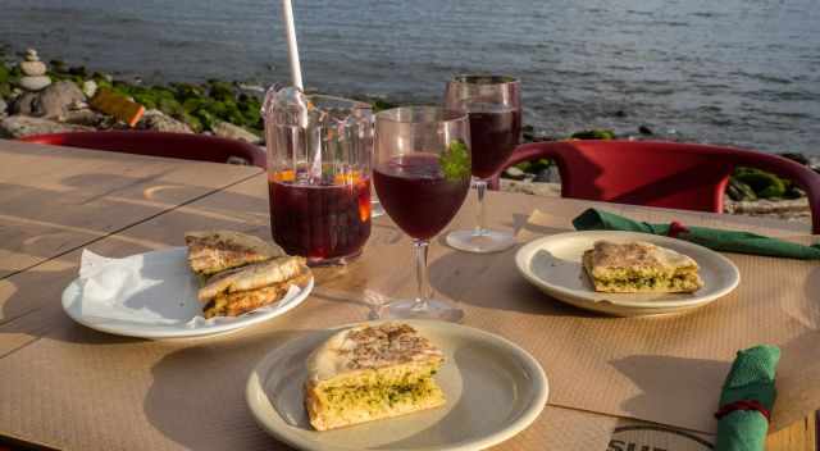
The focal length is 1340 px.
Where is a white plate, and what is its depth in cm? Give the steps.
Pixel: (163, 304)
Opposite edges: (63, 301), (301, 301)
Apparent size = 301 − 63 = 238 px
Real size ≈ 19.1 cm
Distance = focal length × real size / apparent size = 1340 × 19.1 / 238 = 107.5 cm
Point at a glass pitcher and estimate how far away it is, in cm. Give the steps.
Pixel: (318, 173)
Opposite edges: (310, 95), (327, 263)
Apparent size = √((327 − 310)² + (263 − 95)²) = 169 px
Real size ≈ 15.0 cm
Distance = focal length × real size / apparent size = 1340 × 15.0 / 169 = 118.9 cm
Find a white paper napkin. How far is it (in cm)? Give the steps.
Pixel: (147, 291)
Opposite edges: (81, 281), (294, 299)
Apparent size = √((294 − 81)² + (299 − 281)²) = 214 px
Real size ≈ 17.6 cm
Distance = focal length × real size / apparent size = 1340 × 17.6 / 214 = 110.2 cm
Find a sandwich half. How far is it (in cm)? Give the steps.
Pixel: (372, 376)
Opposite edges: (305, 393), (442, 356)
Apparent size = √((442 − 305)² + (393 − 356)²) = 142 px
Real size ≈ 9.8 cm
Distance = focal length × real size / apparent size = 1340 × 9.8 / 142 = 92.5 cm
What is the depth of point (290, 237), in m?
1.202
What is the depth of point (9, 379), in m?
0.989
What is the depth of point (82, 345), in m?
1.039
